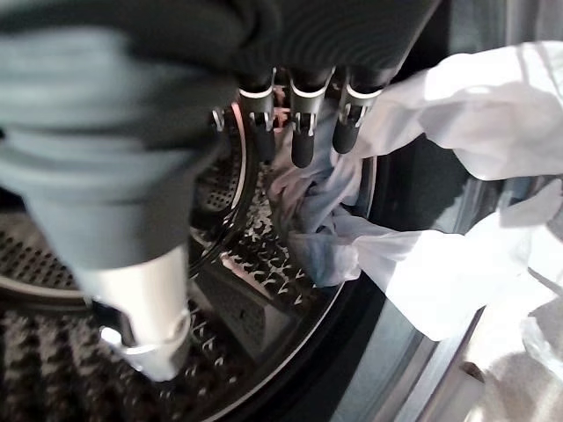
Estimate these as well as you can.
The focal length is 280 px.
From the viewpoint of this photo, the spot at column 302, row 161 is 7 in away.
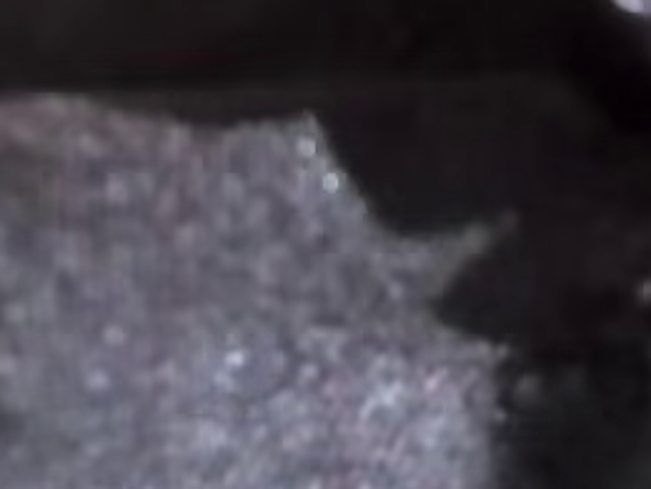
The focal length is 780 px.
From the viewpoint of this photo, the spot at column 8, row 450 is 3 in away.
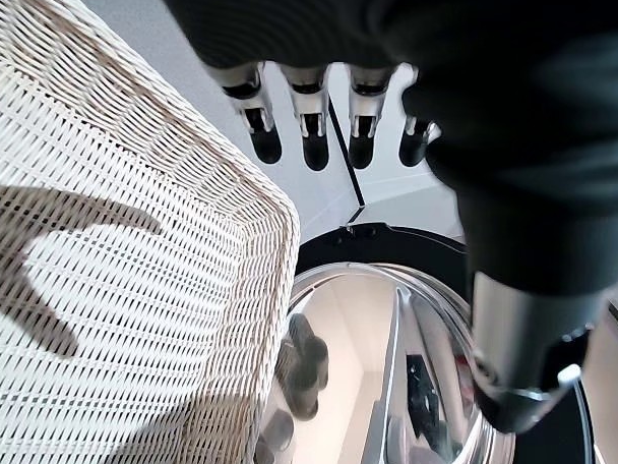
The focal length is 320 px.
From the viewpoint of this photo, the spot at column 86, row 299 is 9 in away.
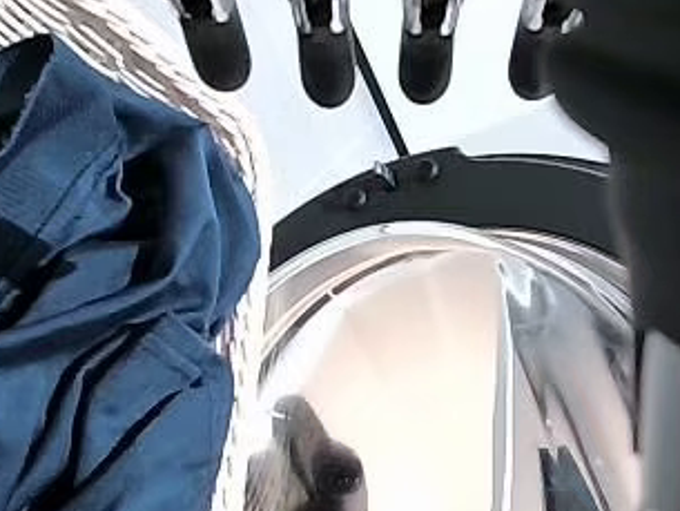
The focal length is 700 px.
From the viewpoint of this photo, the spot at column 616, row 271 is 16 in away.
